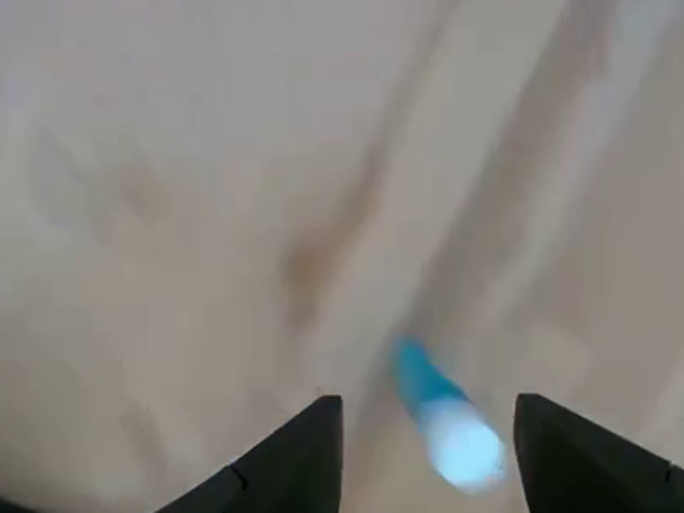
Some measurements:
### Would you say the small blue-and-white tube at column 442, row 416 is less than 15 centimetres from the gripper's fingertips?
Yes.

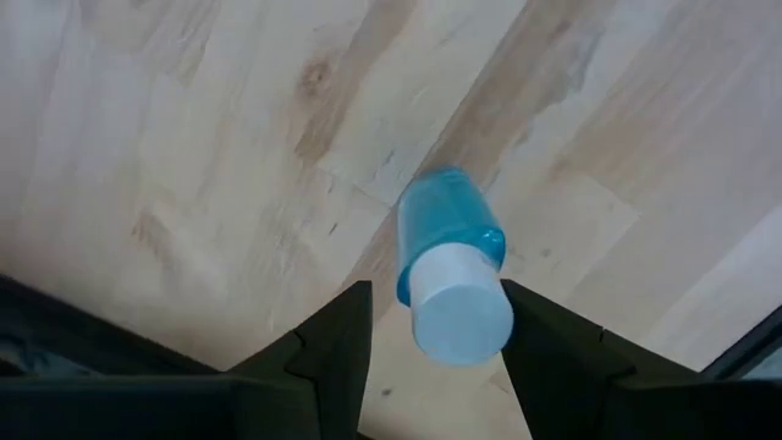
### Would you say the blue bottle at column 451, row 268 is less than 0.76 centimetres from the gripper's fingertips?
No.

